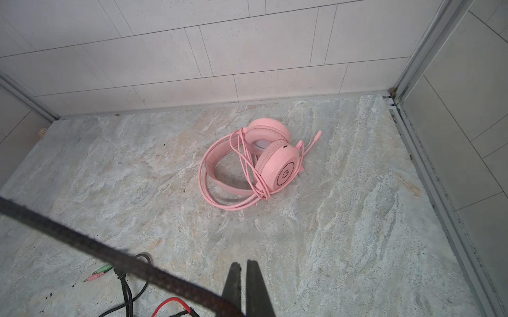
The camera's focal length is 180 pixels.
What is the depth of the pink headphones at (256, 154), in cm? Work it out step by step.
Real size: about 16.0 cm
Endpoints: (243, 128), (277, 192)
Size in pixels = sqrt((277 - 243)^2 + (192 - 128)^2) = 72 px
Depth = focal length * real size / size in pixels = 180 * 16.0 / 72 = 40.0 cm
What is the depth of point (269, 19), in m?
0.406
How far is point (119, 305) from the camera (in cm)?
33.5
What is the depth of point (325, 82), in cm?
51.7
